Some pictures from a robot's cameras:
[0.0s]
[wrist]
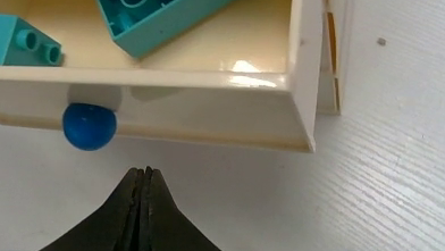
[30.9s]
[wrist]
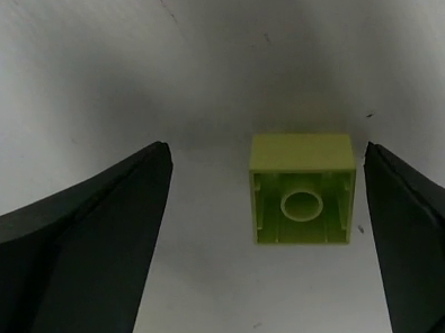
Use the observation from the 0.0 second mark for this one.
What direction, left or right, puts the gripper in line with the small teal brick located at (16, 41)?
For the small teal brick located at (16, 41), it's left.
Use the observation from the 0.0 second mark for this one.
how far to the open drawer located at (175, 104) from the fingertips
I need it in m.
About 0.035m.
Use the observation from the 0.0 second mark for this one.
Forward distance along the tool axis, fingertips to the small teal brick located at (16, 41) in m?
About 0.065m along the axis.
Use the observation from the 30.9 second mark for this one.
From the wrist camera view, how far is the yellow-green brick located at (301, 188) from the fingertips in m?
The fingertips are 0.022m from the yellow-green brick located at (301, 188).
